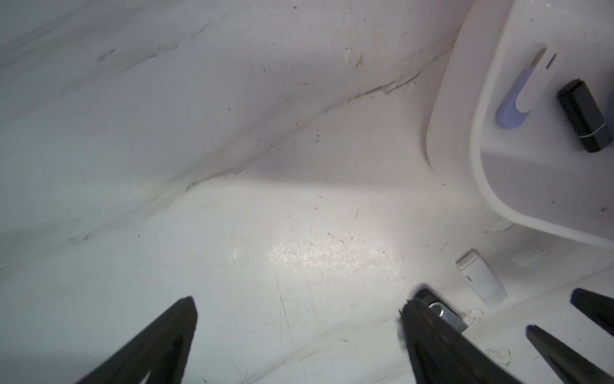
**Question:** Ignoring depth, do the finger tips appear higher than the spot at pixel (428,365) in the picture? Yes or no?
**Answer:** yes

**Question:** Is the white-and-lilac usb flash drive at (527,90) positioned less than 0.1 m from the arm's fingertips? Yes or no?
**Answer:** no

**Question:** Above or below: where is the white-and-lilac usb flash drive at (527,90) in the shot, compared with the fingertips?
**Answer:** above

